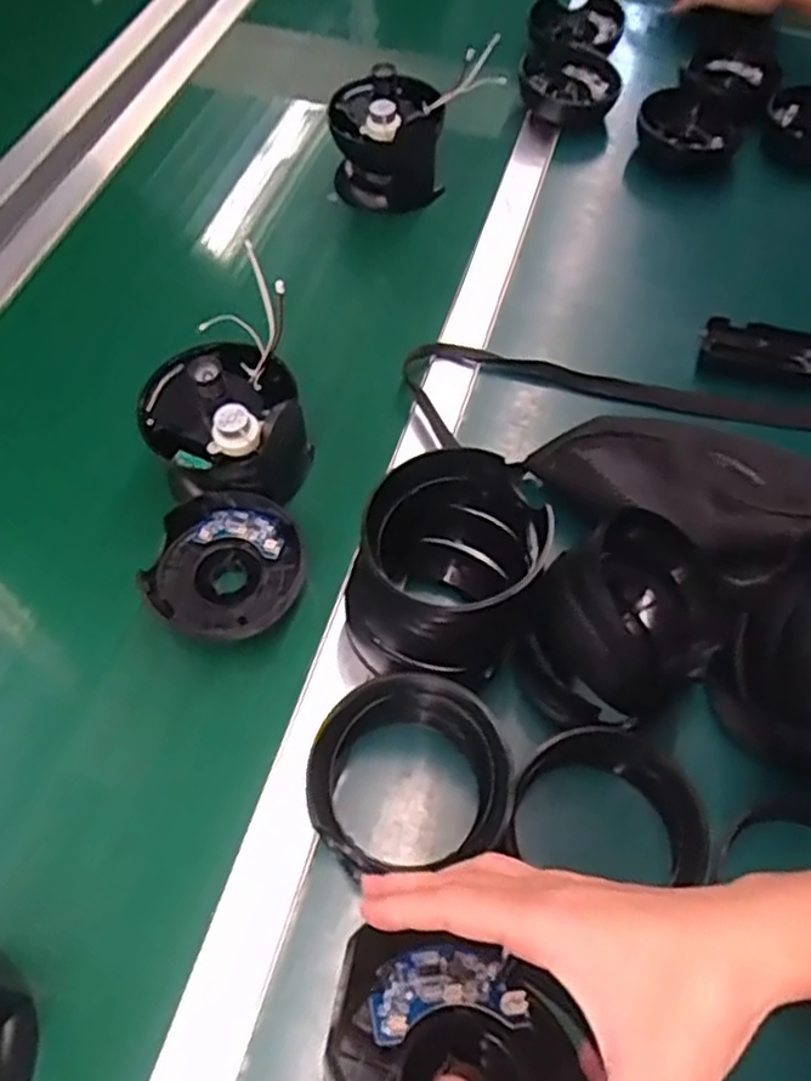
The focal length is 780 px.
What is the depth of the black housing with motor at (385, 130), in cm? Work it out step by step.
Edges: (385, 64), (385, 213)
Physical size ≈ 15.2 cm
Size in the image = 213 - 64 = 149 px
Distance = focal length × physical size / size in the image = 780 × 15.2 / 149 = 79.6 cm
